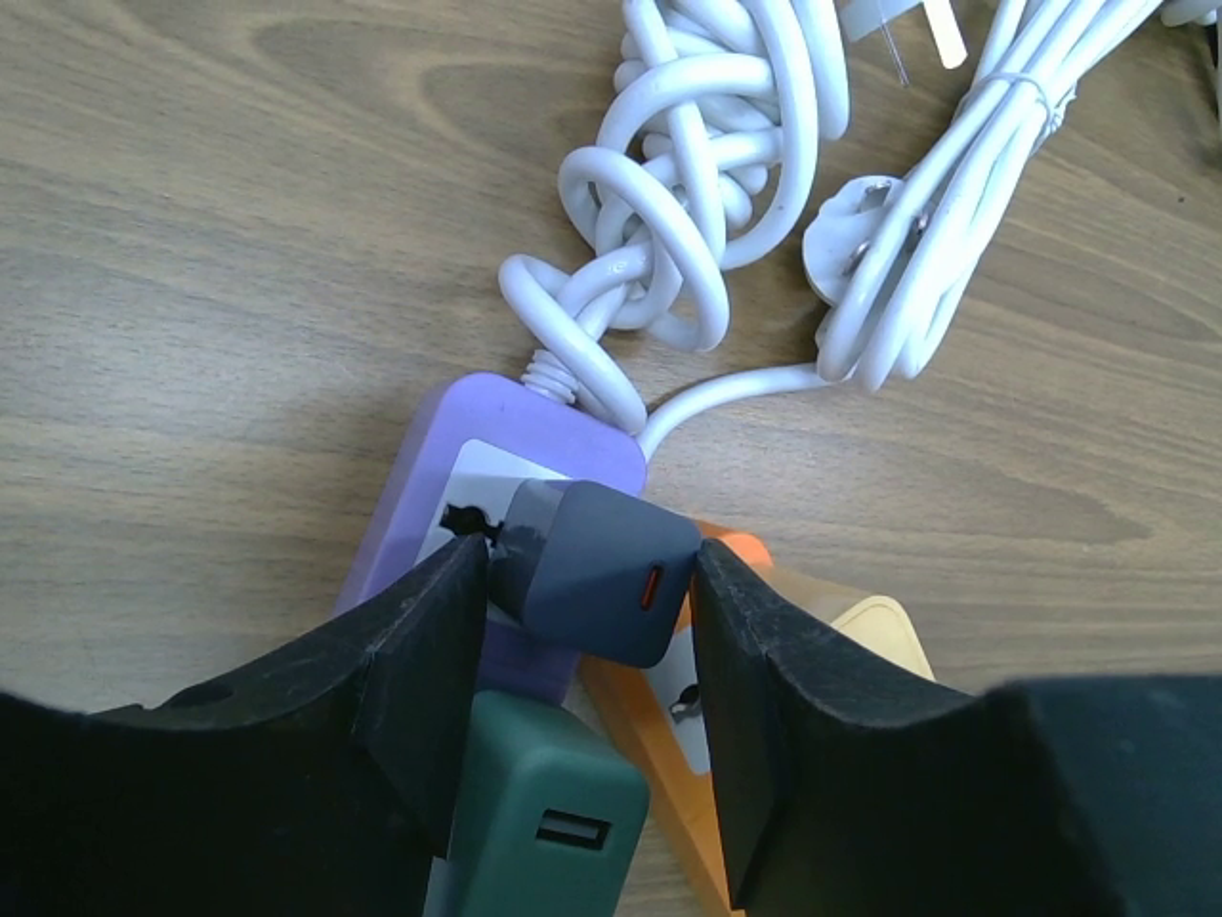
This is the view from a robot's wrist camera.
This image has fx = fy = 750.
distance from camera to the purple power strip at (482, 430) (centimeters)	15
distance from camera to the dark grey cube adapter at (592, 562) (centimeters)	13
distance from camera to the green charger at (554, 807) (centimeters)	11
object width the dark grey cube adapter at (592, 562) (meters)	0.04
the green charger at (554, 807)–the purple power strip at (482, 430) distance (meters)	0.07
